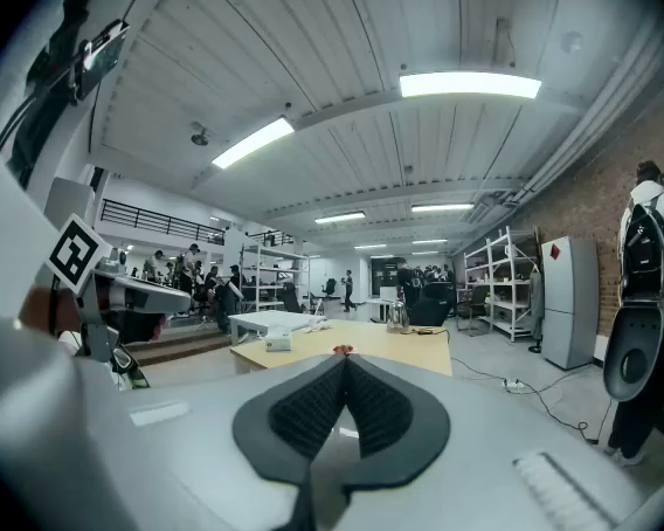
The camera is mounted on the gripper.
Query: Tell me if the spot at (428, 232) is beyond 1000 centimeters from the camera.
A. No
B. Yes
Result: A
Query: How far apart are the spot at (407, 235) and the spot at (417, 206) in real space, point to point?
A. 197 centimeters
B. 448 centimeters
C. 131 centimeters
D. 297 centimeters
Result: A
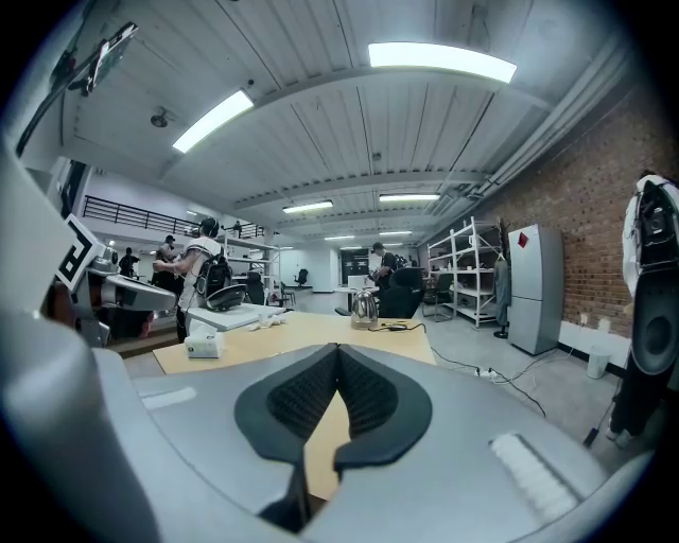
Query: Tell me if the spot at (429, 187) is beyond 500 centimeters from the camera.
A. No
B. Yes
Result: A
Query: How far apart are the spot at (451, 332) and the spot at (317, 282) in real space, point to point?
A. 409 centimeters
B. 717 centimeters
C. 1256 centimeters
D. 2200 centimeters
Result: A
